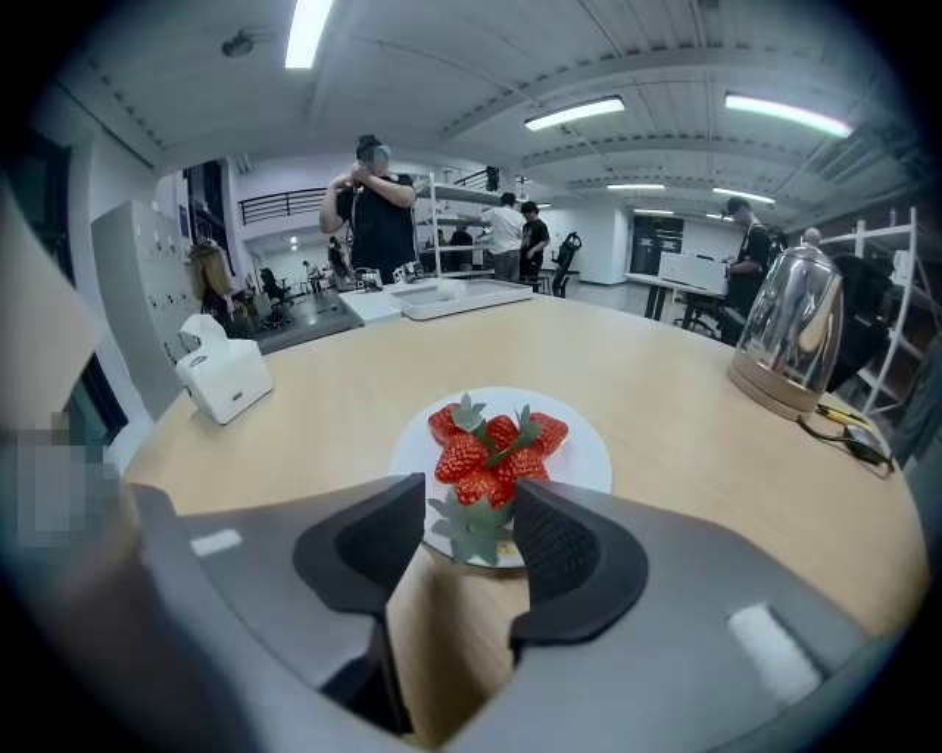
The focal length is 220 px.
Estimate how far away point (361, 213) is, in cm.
99.9
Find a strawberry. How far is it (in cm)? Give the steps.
Location: (465, 450)
Edges: (438, 479), (478, 440)
Apparent size = sqrt((478 - 438)**2 + (479 - 440)**2) = 56 px
Actual size ~ 3.2 cm
Distance from the camera = focal length * actual size / apparent size = 220 * 3.2 / 56 = 12.6 cm
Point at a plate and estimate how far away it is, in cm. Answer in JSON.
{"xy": [580, 464], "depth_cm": 13.3}
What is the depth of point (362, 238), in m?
1.063
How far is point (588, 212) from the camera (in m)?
4.824
